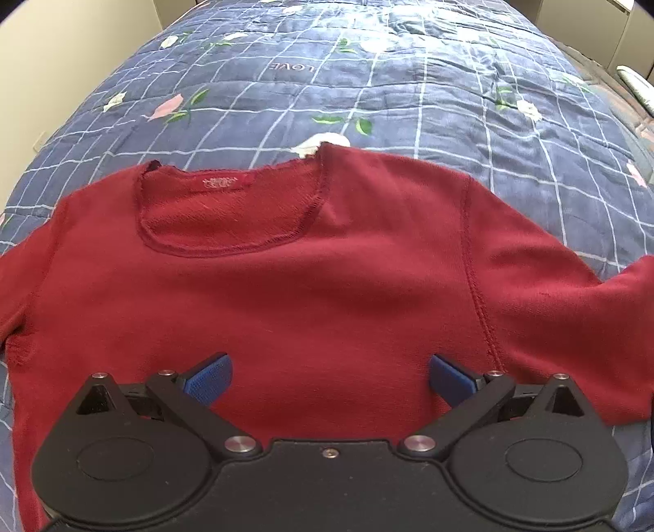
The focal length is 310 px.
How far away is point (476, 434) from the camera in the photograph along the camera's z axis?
61 mm

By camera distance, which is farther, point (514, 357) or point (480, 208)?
point (480, 208)

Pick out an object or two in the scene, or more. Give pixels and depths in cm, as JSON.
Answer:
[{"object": "red sweater", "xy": [311, 286], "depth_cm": 18.1}, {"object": "blue checked quilt", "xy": [408, 93], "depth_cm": 27.6}]

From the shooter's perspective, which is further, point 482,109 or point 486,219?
point 482,109

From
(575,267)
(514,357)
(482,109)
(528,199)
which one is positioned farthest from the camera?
(482,109)

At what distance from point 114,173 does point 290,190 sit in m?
0.195

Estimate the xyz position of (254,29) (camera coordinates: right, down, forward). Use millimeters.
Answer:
(-145, -468, 406)

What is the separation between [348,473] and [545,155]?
32.3 centimetres

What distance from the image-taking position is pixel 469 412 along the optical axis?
0.238 feet

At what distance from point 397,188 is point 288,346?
0.128m

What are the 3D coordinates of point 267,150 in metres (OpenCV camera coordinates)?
(-0.058, -0.118, 0.251)

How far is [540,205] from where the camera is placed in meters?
0.209

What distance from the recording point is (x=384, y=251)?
0.185 m

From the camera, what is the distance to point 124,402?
0.231 ft

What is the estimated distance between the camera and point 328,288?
18.0 centimetres

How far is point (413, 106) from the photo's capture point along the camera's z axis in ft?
0.864

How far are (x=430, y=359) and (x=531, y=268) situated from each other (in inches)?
3.97

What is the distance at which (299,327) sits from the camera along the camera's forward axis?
0.565 ft
